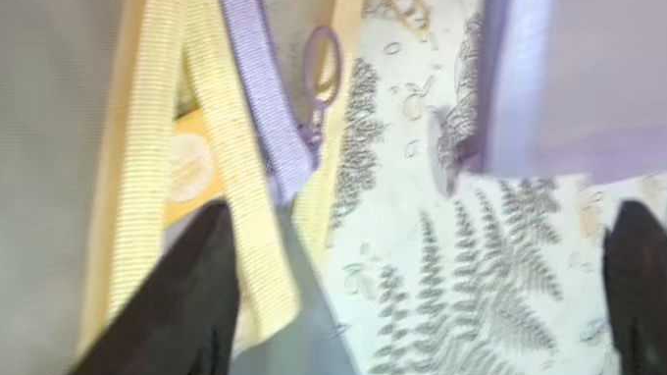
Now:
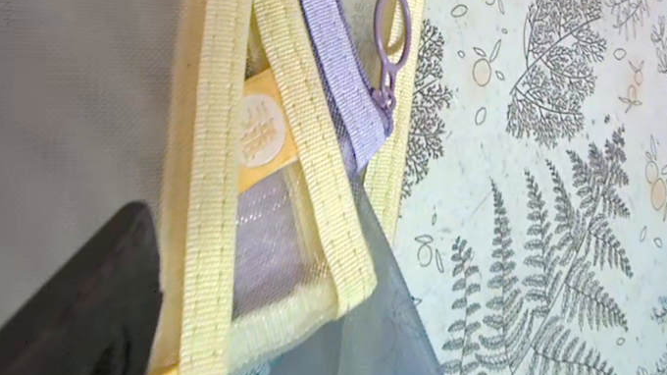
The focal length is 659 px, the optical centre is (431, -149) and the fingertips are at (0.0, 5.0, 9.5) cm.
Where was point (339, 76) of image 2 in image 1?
[269, 114]
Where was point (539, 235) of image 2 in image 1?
[469, 262]
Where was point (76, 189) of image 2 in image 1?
[9, 218]
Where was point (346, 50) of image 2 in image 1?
[276, 89]
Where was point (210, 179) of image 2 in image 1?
[137, 213]
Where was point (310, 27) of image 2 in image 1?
[241, 69]
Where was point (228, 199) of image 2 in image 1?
[154, 232]
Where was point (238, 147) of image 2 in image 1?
[166, 183]
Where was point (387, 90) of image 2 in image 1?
[316, 127]
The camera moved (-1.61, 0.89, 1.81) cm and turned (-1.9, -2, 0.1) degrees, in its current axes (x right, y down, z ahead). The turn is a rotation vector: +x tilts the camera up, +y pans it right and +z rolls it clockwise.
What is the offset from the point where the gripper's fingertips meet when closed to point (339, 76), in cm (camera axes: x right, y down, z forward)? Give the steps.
Same point in image 1: (269, 114)
Lens distortion: small
With the camera's turn undone = (269, 114) rotated by (1.9, 2, -0.1) degrees = (295, 87)
Disparity in x = 295 - 339 = -44 px
Pixels from centre = 295 - 431 = -136 px
Depth = (focal length × move right - pixels from centre × move ahead) / disparity = (659 × (-1.61) - (-136) × 1.81) / (-44) = (-1060.99 - (-246.16)) / (-44) = -814.83 / (-44) = 18.5 cm
Right of the camera ≈ -2.6 cm
Down from the camera ≈ 5.9 cm
Offset = (right, down, depth) - fingertips = (-2.6, 5.9, 18.5) - (0.0, 5.0, 9.5) = (-2.6, 0.9, 9.0) cm
Between the fingers? no
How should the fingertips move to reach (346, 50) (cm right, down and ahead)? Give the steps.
Same point in image 1: (276, 89)
Lens distortion: small
With the camera's turn undone = (276, 89) rotated by (1.9, 2, -0.1) degrees = (302, 63)
Disparity in x = 302 - 346 = -44 px
Pixels from centre = 302 - 431 = -129 px
Depth = (focal length × move right - pixels from centre × move ahead) / disparity = (659 × (-1.61) - (-129) × 1.81) / (-44) = (-1060.99 - (-233.49)) / (-44) = -827.5 / (-44) = 18.8 cm
Right of the camera ≈ -2.4 cm
Down from the camera ≈ 5.3 cm
Offset = (right, down, depth) - fingertips = (-2.4, 5.3, 18.8) - (0.0, 5.0, 9.5) = (-2.4, 0.3, 9.3) cm
Between the fingers? no
